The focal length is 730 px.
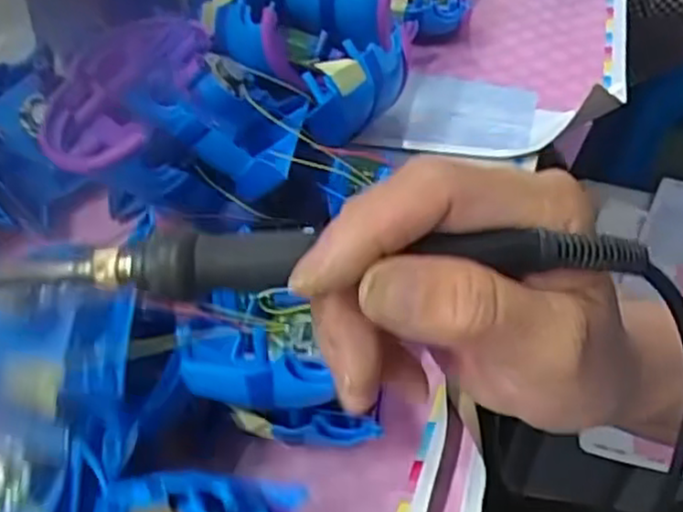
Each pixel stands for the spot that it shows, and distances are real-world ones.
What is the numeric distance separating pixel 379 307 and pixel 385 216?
0.079 ft

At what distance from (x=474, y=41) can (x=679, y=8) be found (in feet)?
1.99

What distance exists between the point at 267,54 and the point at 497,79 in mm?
182

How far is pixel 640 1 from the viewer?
0.98 meters

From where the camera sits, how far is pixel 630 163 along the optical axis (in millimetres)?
1185

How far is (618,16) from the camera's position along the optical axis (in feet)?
1.78

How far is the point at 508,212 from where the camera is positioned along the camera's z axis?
20.6 centimetres

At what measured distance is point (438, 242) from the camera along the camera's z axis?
205mm

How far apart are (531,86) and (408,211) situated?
0.32 meters

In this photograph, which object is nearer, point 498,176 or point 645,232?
point 498,176

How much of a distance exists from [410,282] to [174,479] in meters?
0.11

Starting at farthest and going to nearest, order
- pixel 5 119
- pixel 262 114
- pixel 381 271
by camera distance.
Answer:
pixel 5 119 → pixel 262 114 → pixel 381 271

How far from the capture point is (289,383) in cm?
26.0

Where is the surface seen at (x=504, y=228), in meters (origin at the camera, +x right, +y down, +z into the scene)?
(0.046, -0.008, 0.206)

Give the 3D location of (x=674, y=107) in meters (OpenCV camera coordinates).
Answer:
(0.497, -0.222, 1.106)

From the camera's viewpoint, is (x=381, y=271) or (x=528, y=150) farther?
(x=528, y=150)

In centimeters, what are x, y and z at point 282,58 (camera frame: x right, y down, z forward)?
(-3.0, -10.2, 37.7)

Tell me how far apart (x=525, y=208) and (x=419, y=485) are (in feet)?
0.49

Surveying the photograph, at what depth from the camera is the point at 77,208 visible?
410mm

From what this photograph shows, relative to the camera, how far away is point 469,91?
0.47 meters

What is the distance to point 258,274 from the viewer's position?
215mm

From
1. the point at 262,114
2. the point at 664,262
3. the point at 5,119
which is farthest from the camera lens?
the point at 664,262
